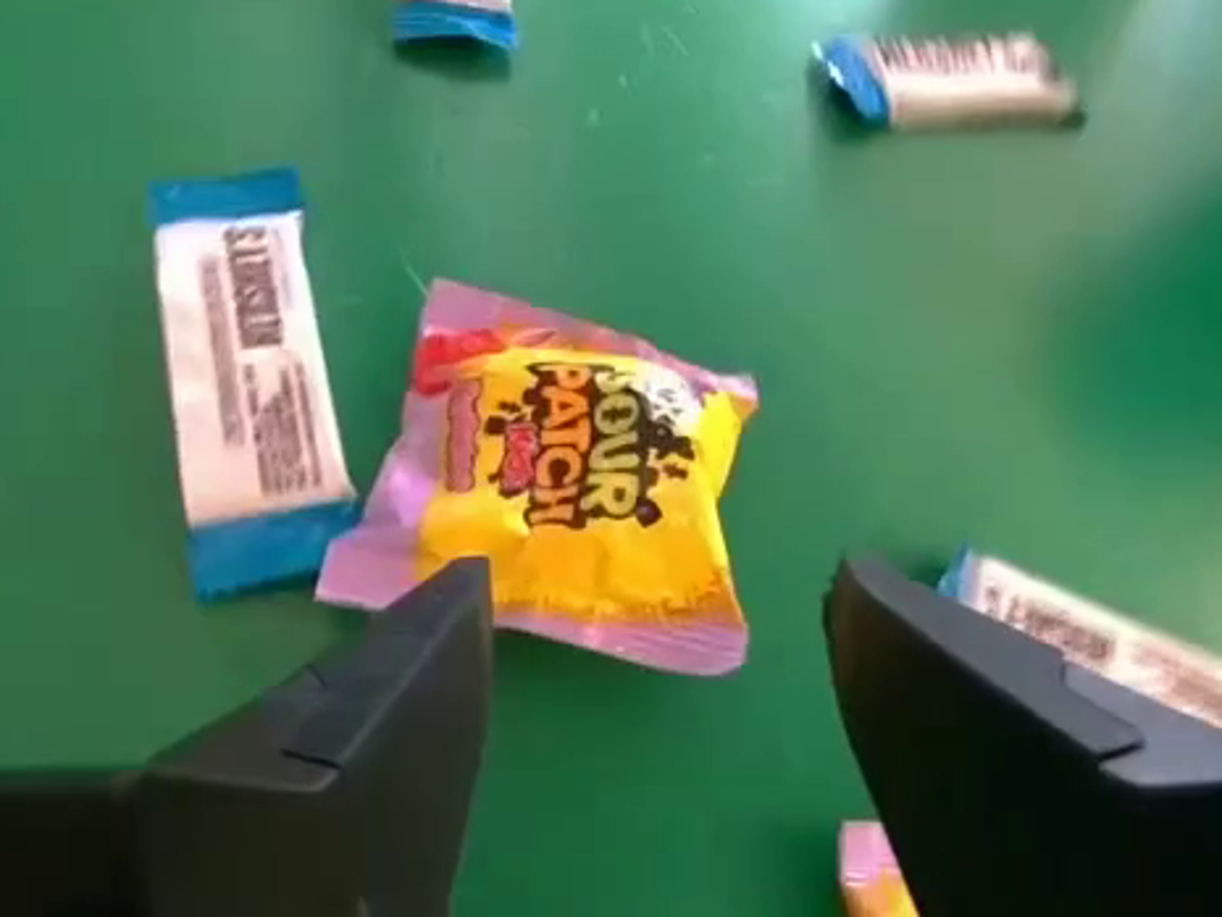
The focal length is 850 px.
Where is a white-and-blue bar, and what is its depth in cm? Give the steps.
Position in the image: (248, 379)
Edges: (170, 392), (326, 372)
Size in pixels = √((326 − 170)² + (392 − 372)²) = 157 px
Actual size ≈ 3.0 cm
Depth = focal length × actual size / size in pixels = 850 × 3.0 / 157 = 16.2 cm
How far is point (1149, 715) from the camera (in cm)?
6.5
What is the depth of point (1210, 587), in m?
0.21
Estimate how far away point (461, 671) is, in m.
0.09
